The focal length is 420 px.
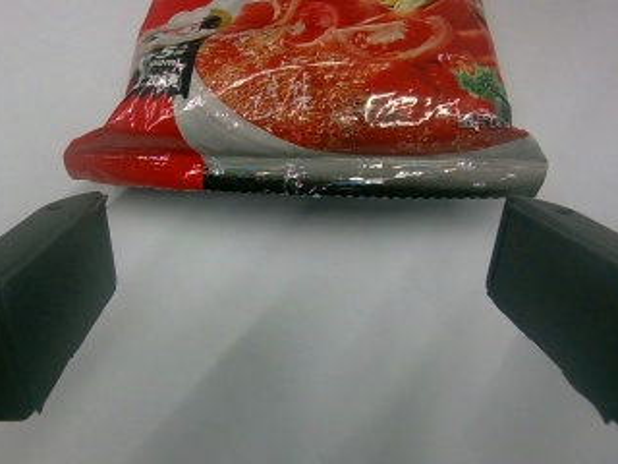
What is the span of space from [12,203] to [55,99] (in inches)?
2.47

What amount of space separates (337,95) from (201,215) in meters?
0.062

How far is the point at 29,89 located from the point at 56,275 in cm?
16.9

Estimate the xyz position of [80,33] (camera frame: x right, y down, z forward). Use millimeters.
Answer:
(-127, -110, 221)

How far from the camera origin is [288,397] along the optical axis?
4.49 inches

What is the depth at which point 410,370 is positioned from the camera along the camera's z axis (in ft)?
0.387

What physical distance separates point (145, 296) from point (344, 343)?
0.064 meters

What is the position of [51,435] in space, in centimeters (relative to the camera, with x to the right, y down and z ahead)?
(-7.1, 5.6, 10.9)

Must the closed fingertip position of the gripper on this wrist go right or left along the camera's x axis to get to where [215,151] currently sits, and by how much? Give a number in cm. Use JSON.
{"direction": "left", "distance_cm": 2.7}

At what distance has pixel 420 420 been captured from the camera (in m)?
0.111

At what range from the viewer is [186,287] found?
0.435ft

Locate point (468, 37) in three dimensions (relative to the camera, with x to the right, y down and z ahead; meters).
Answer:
(0.053, -0.066, 0.146)

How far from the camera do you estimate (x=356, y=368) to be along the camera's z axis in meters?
0.118

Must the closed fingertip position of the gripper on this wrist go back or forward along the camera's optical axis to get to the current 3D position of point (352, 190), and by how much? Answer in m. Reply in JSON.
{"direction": "forward", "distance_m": 0.024}

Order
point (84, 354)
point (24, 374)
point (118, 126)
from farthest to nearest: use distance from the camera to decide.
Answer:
point (118, 126)
point (84, 354)
point (24, 374)

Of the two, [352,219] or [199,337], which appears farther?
[352,219]

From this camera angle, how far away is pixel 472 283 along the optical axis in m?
0.133

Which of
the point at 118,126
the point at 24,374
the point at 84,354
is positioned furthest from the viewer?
the point at 118,126

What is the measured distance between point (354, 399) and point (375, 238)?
2.05 inches

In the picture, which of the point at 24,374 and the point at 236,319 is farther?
the point at 236,319

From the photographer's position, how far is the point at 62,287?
7.5 cm

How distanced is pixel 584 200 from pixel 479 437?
8.9 centimetres

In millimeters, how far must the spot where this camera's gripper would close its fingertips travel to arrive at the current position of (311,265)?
33

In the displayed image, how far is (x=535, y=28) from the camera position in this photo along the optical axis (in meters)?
0.206

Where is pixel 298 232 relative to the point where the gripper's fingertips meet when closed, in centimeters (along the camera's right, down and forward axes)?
(0.0, 0.5, 3.6)

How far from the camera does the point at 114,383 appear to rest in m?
0.116

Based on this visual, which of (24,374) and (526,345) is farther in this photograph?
(526,345)
